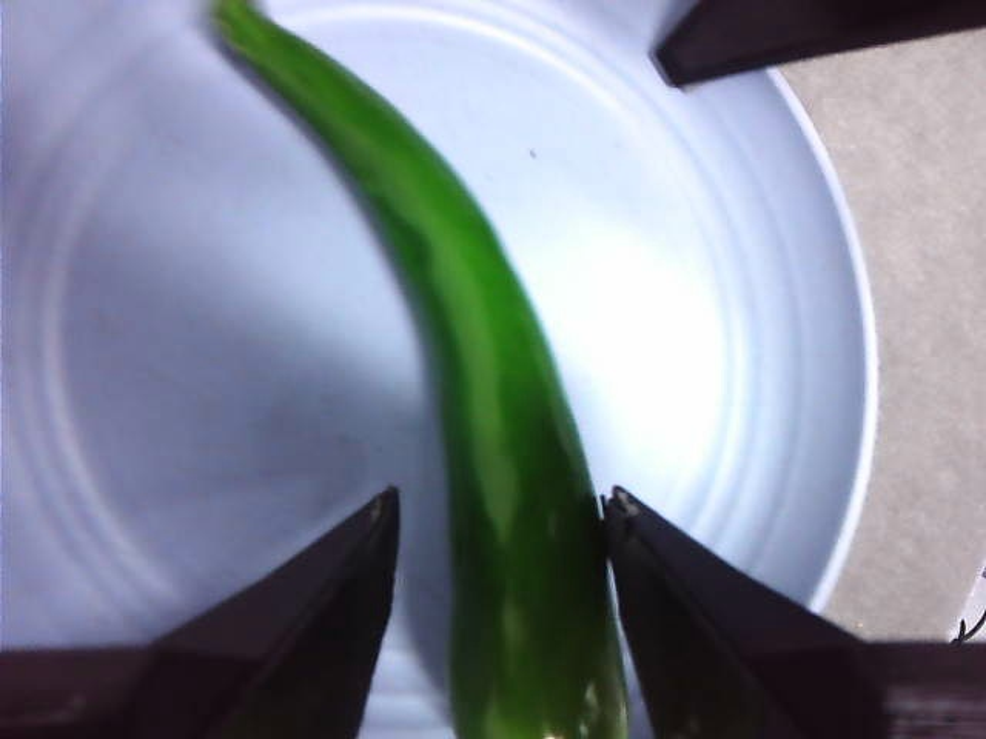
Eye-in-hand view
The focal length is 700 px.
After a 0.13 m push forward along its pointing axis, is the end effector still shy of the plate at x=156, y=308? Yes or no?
no
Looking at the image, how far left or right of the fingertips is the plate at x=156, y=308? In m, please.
My estimate is 0.098 m to the left.
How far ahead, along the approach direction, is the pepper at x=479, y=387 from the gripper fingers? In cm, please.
6.4 cm in the pointing direction.
